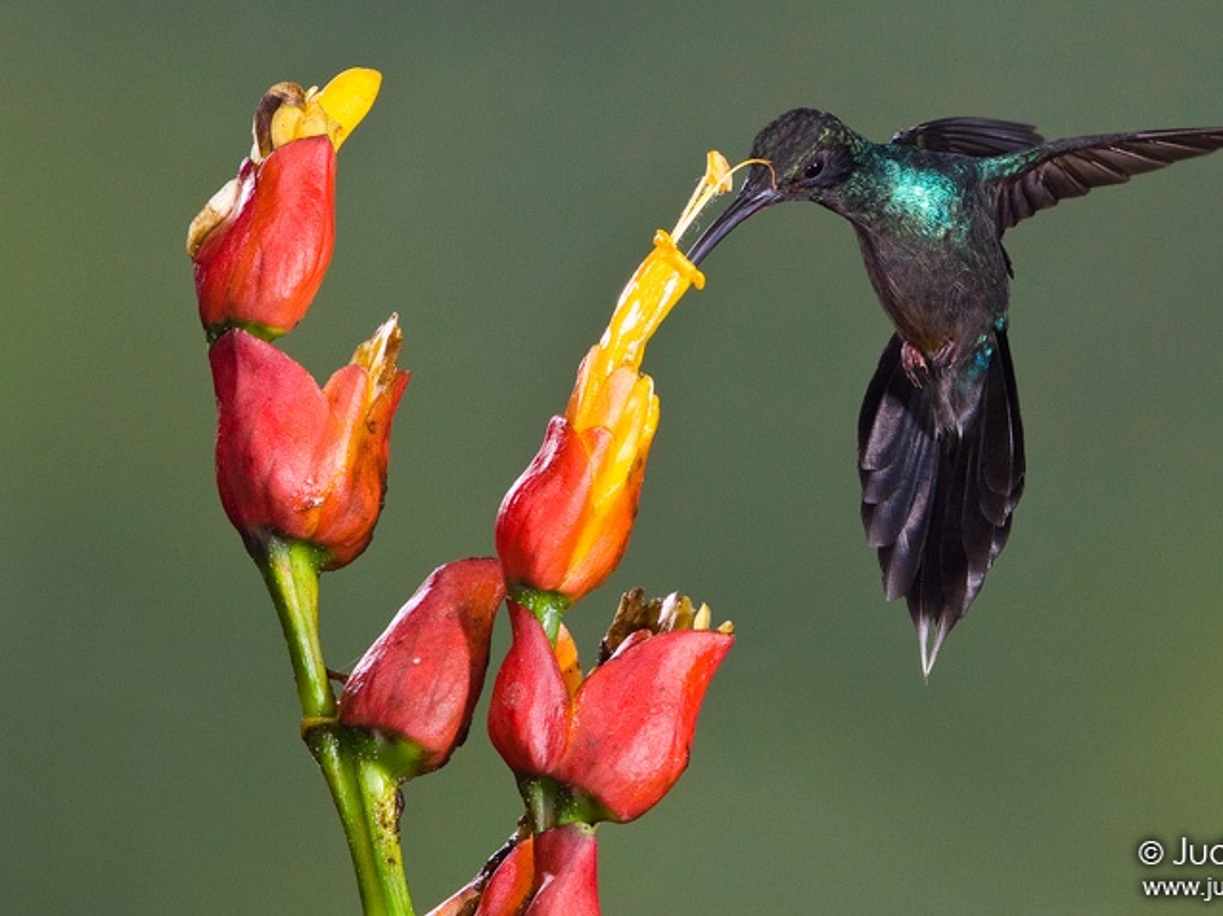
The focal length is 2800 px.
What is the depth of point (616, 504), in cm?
50.9
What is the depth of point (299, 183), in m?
0.511
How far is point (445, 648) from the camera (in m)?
0.498
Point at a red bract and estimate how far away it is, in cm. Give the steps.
Position in the image: (305, 441)
Opposite edges: (296, 363), (323, 568)
Size in pixels = √((323 - 296)² + (568 - 363)²) = 207 px
True size ≈ 3.7 cm
Distance from the camera = focal length · true size / size in pixels = 2800 · 3.7 / 207 = 50.0 cm
